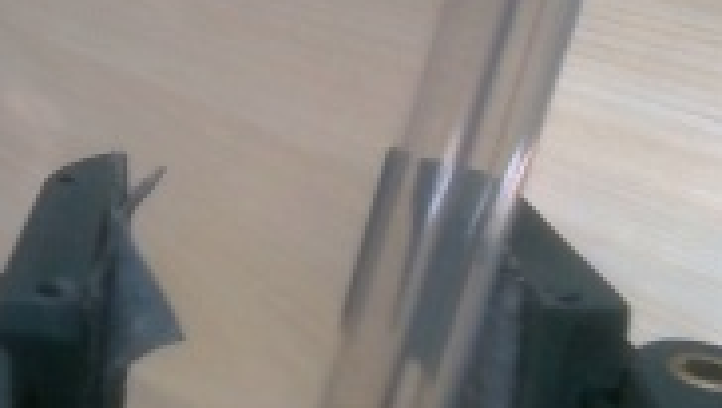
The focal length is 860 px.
What depth would a depth sensor at the camera report for point (652,334)?
(A) 0.075m (B) 0.153m
Answer: B
For this photo, is point (581,306) or point (716,104) closer to the camera?
(A) point (716,104) (B) point (581,306)
Answer: B
If I'm looking through this camera, how far away is point (616,374)?
(A) 0.043m (B) 0.081m
Answer: B
From this vantage point, how far off is point (220,299)?
(A) 0.101m (B) 0.324m (C) 0.181m (D) 0.581m
Answer: C
I'd like to know the distance between point (220,299) and point (652,334).
(A) 0.129m (B) 0.051m (C) 0.205m (D) 0.081m
Answer: D
